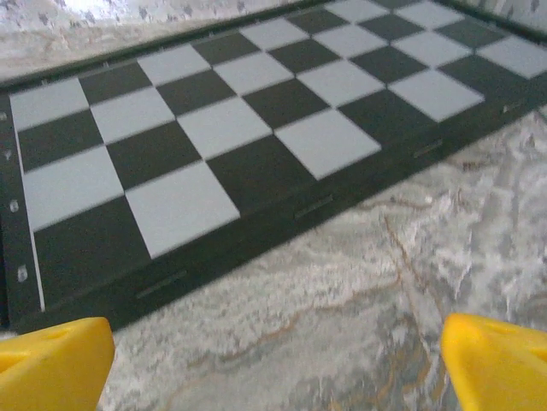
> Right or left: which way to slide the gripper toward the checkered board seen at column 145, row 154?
I'd say left.
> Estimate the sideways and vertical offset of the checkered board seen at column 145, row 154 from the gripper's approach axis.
Move 66 mm to the left and 23 mm up.
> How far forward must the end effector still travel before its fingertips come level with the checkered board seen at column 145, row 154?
The checkered board seen at column 145, row 154: 95 mm.
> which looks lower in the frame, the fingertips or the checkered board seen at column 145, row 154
In the frame, the fingertips appear lower than the checkered board seen at column 145, row 154.
